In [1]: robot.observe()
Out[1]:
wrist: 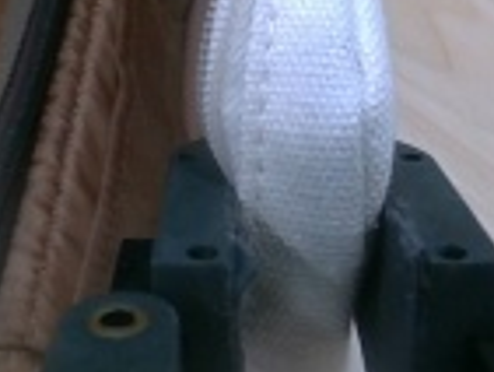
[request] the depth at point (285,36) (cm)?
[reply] 8.8 cm
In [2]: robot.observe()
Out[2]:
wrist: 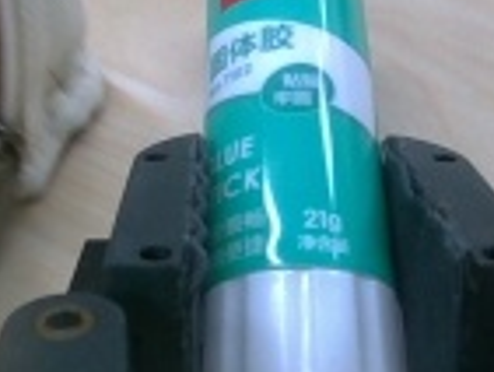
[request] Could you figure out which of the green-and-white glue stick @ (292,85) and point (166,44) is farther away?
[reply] point (166,44)
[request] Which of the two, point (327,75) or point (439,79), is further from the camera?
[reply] point (439,79)
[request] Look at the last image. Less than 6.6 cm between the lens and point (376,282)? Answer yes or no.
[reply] no
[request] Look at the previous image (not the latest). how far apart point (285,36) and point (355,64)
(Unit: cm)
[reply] 0.9 cm
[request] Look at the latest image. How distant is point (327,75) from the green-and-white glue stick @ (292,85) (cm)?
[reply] 0.6 cm
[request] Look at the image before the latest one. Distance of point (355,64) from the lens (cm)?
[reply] 8.9 cm
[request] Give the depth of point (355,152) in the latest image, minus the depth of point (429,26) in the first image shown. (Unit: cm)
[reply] -13.0 cm
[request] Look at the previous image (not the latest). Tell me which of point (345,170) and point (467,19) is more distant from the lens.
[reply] point (467,19)
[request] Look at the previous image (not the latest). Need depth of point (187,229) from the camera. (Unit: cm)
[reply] 8.2 cm
